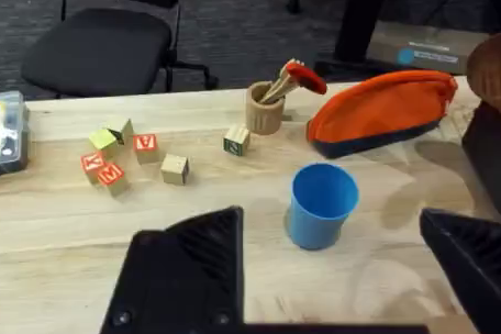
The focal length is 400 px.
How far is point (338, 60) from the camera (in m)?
1.91
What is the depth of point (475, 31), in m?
2.23
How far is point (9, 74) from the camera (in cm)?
195.5
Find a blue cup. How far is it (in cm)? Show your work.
Pixel: (322, 204)
Opposite edges: (316, 250), (329, 163)
Span in pixels = √((329 − 316)² + (250 − 163)²) = 88 px
Physical span ≈ 11.4 cm
Depth = focal length × physical span ÷ span in pixels = 400 × 11.4 ÷ 88 = 51.8 cm
